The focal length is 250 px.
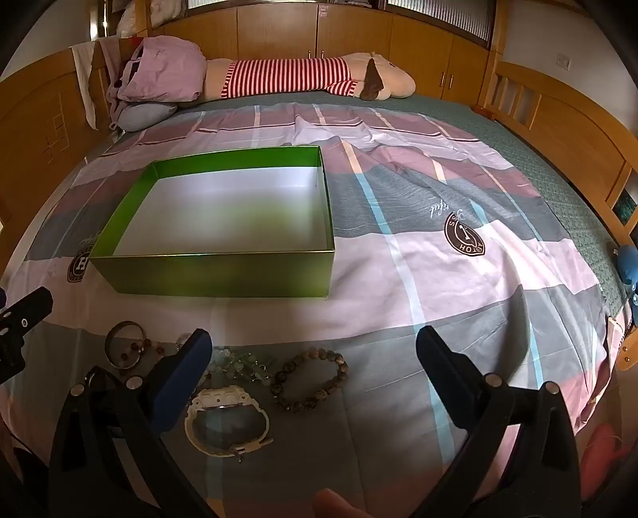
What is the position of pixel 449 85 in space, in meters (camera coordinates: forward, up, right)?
(1.014, 1.032, 0.798)

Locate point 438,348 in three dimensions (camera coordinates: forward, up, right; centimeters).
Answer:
(8.5, -3.5, 4.9)

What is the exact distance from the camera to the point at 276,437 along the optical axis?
0.168 m

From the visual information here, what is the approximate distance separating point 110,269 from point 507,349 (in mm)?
469

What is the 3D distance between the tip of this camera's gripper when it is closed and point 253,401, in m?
0.111

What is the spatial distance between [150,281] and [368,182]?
35.9 centimetres

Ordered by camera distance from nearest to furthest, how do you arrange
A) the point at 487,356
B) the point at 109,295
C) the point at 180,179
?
the point at 487,356 < the point at 109,295 < the point at 180,179

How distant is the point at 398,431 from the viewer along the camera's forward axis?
0.171 m

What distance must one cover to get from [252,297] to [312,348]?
0.083 m

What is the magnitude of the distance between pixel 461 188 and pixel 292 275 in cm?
37.4

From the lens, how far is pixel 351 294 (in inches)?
10.31

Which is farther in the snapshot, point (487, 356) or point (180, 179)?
point (180, 179)

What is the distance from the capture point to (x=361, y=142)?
1.672ft

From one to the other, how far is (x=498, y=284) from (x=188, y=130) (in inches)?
31.96

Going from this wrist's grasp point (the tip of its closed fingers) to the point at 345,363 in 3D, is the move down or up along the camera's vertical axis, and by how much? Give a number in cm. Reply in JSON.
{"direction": "down", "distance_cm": 5.9}

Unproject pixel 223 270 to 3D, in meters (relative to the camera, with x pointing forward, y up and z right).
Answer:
(0.215, -0.009, -0.084)

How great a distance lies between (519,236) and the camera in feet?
1.081

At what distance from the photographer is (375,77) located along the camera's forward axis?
0.765m

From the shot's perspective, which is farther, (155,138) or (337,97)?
(337,97)

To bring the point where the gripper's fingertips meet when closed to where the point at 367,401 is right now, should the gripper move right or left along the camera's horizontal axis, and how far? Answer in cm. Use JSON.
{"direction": "right", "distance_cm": 4.6}

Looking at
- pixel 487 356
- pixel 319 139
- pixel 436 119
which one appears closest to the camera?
pixel 487 356

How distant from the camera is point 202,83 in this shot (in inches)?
26.84

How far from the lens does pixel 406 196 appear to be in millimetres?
374

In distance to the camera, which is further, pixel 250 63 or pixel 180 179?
pixel 250 63

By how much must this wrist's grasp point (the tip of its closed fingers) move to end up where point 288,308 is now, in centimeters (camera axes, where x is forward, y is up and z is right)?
(11.9, -1.3, -2.8)

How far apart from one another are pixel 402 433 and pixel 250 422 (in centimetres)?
13.5

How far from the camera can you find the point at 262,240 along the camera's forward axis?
305 millimetres
